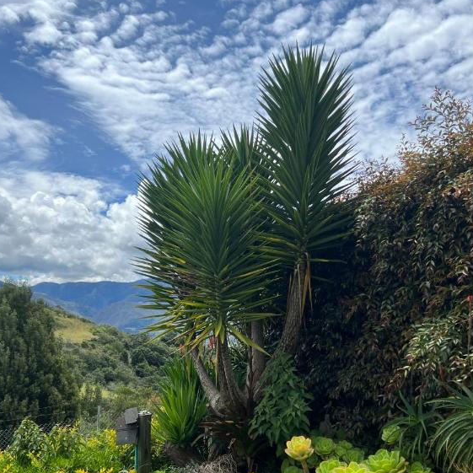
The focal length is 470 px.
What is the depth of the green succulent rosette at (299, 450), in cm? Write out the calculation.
Edge pixels: (284, 449), (313, 449)
True size ≈ 25.5 cm
Size in the image = 313 - 284 = 29 px
Distance from the camera = focal length * true size / size in the image = 470 * 25.5 / 29 = 413.3 cm
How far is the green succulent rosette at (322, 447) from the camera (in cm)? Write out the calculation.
Edge pixels: (313, 447), (335, 447)
True size ≈ 21.7 cm
Size in the image = 335 - 313 = 22 px
Distance from the camera = focal length * true size / size in the image = 470 * 21.7 / 22 = 463.6 cm
